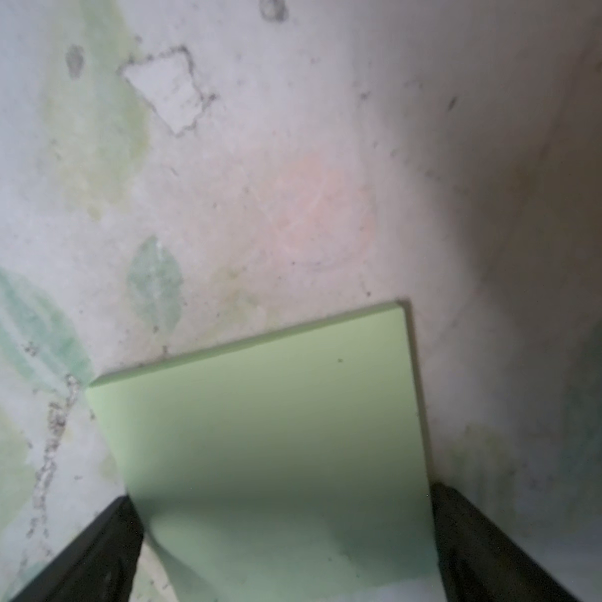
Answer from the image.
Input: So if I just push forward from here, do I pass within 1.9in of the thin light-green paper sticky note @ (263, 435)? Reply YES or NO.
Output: YES
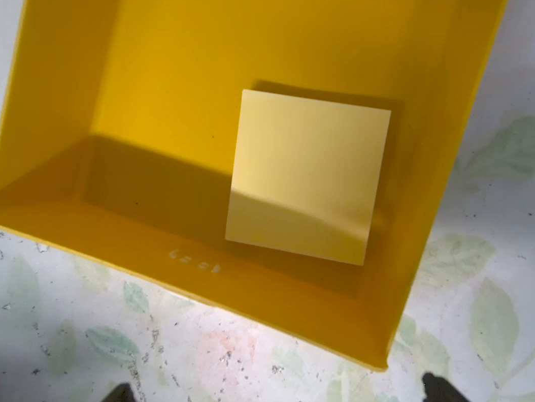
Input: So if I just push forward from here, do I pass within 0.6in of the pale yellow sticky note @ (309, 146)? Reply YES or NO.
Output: NO
